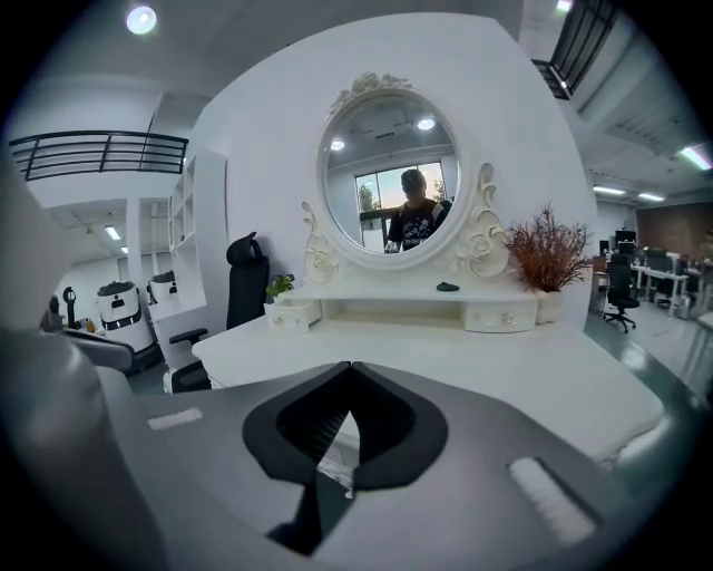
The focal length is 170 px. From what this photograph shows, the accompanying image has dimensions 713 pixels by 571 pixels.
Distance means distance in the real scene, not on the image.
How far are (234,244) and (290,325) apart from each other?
768 millimetres

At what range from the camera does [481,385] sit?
0.19m

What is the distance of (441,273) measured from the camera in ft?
1.43

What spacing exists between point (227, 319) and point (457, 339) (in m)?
1.22

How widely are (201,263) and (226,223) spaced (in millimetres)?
365

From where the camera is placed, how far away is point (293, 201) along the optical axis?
708 millimetres

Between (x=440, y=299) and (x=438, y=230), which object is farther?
(x=438, y=230)

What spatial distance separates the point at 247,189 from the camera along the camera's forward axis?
87.8 centimetres

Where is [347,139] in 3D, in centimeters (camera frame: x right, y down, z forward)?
(-2.8, -51.2, 50.3)

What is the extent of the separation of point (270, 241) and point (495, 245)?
957 millimetres

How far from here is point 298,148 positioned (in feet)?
2.10

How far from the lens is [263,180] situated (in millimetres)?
792

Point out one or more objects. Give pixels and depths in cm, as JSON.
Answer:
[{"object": "raised shelf", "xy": [390, 292], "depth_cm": 42.6}]

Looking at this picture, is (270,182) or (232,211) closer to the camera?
(270,182)

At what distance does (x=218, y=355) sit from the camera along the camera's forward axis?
1.080ft

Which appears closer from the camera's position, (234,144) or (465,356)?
(465,356)

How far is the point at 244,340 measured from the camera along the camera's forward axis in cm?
40.7

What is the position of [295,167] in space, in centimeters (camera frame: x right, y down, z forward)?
(-27.1, -52.4, 66.6)
